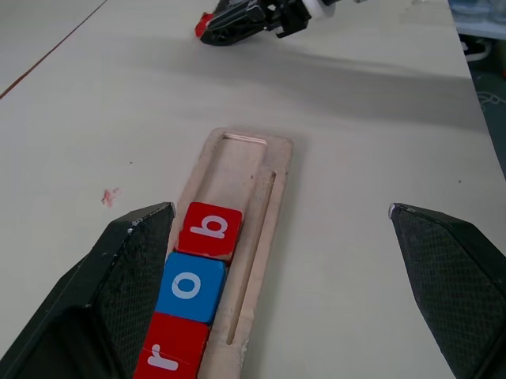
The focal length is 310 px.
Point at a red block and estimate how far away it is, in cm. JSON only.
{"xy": [209, 232], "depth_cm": 16.9}
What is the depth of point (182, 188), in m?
0.202
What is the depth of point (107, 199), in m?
0.196
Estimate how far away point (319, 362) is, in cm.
14.8
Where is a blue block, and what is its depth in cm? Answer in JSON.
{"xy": [194, 279], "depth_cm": 15.5}
